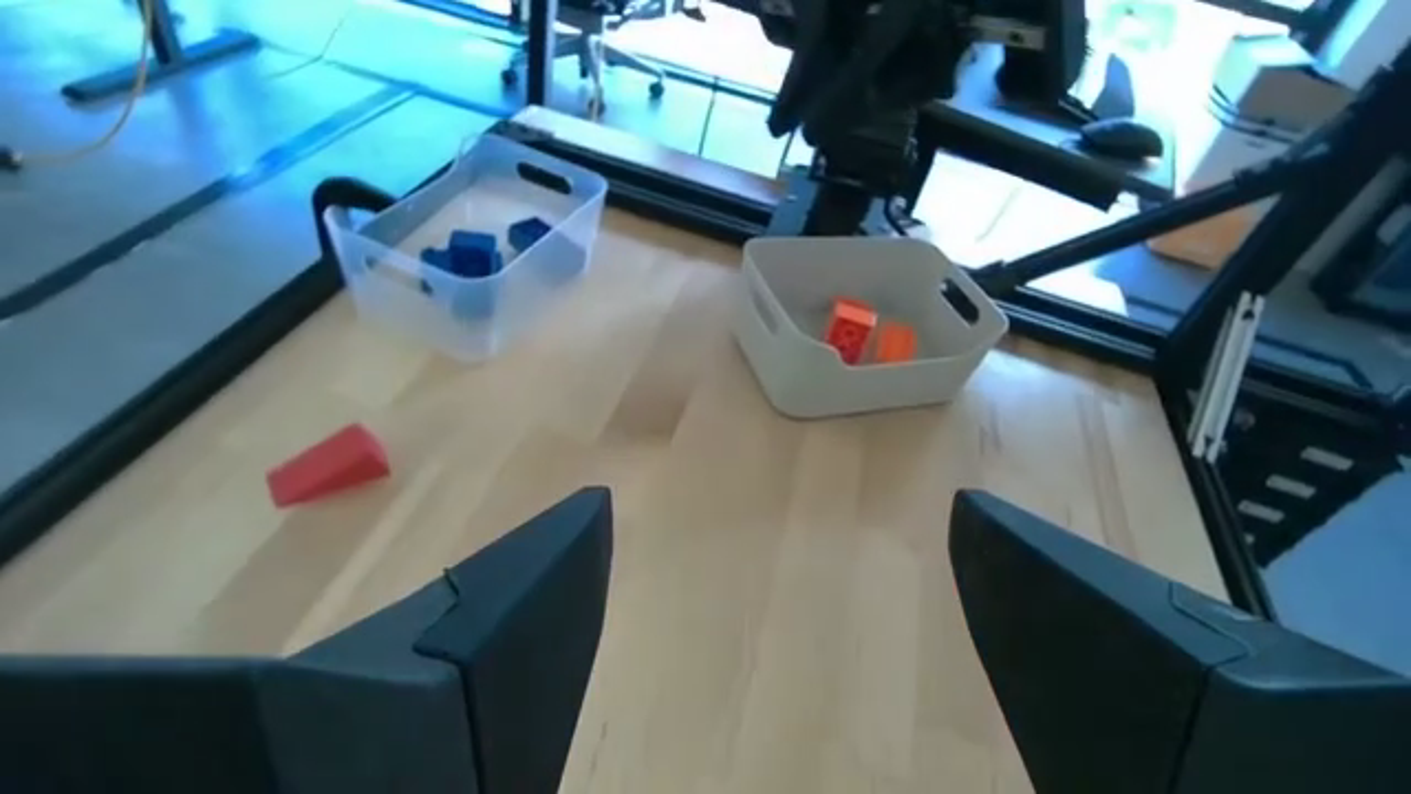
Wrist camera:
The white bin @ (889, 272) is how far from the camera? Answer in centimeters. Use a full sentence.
The depth of the white bin @ (889, 272) is 66.2 centimeters.

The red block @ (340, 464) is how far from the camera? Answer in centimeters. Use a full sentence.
The depth of the red block @ (340, 464) is 44.2 centimeters.

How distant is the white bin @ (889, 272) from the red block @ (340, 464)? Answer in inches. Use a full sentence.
A straight line from the red block @ (340, 464) to the white bin @ (889, 272) would be 18.9 inches long.

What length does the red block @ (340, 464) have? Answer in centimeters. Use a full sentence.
The estimated length of the red block @ (340, 464) is 7.1 centimeters.

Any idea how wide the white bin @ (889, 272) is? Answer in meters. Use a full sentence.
The width across the white bin @ (889, 272) works out to 0.226 meters.

